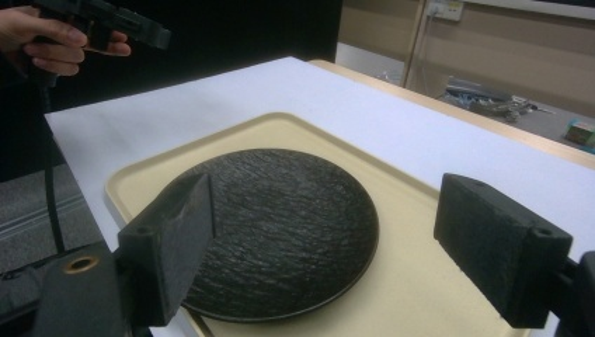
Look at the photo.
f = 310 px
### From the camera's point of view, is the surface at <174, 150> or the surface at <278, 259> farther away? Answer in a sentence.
Checking the surface at <278, 259> against the surface at <174, 150>, the farther from the camera turns out to be the surface at <174, 150>.

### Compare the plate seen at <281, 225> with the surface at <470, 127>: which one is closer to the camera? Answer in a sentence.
Of the plate seen at <281, 225> and the surface at <470, 127>, the shallower in depth is the plate seen at <281, 225>.

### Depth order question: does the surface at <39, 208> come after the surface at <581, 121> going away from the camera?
no

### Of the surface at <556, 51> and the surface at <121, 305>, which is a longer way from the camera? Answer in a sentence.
Of the surface at <556, 51> and the surface at <121, 305>, the camera is farther from the surface at <556, 51>.

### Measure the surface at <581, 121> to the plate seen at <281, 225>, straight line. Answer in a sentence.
The real-world distance between the surface at <581, 121> and the plate seen at <281, 225> is approximately 241.1 cm.

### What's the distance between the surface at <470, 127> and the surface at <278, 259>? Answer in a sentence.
A string stretched from the surface at <470, 127> to the surface at <278, 259> would measure 39.5 cm.

